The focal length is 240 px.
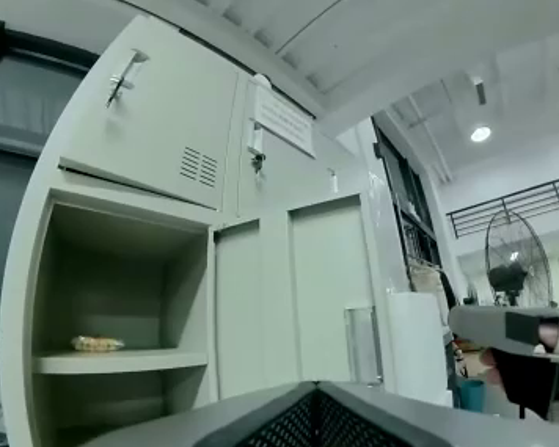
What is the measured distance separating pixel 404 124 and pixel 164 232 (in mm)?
5287

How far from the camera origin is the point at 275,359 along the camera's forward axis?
0.876ft

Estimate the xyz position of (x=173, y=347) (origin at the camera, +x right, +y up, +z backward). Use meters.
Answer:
(-0.267, -0.287, -0.509)

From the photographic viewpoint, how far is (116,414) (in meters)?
0.460

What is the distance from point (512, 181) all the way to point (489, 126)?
1.366 m

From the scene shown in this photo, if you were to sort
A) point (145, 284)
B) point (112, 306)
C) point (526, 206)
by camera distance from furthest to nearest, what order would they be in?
point (526, 206) > point (145, 284) > point (112, 306)

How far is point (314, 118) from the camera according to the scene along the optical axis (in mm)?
1814

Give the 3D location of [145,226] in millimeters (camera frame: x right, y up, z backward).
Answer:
(-227, 1, -389)

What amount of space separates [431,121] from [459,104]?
0.681 meters

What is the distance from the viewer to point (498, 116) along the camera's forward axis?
12.117 ft

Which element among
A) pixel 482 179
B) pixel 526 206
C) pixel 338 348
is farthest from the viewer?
pixel 482 179

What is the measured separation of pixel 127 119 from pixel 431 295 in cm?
119.5

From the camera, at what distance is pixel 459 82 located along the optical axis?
11.086 feet

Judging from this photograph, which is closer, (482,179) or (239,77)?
(239,77)

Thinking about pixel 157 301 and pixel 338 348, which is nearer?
pixel 338 348

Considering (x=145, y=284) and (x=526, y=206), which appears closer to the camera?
(x=145, y=284)

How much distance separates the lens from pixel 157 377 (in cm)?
56.4

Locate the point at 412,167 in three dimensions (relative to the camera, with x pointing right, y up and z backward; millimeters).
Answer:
(3104, 1470, -5174)

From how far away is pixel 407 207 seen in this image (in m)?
3.825

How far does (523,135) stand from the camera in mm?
3638

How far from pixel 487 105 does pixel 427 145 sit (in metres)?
1.549

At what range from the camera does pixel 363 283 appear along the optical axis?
0.864 ft

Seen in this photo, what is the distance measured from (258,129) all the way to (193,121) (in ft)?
0.565
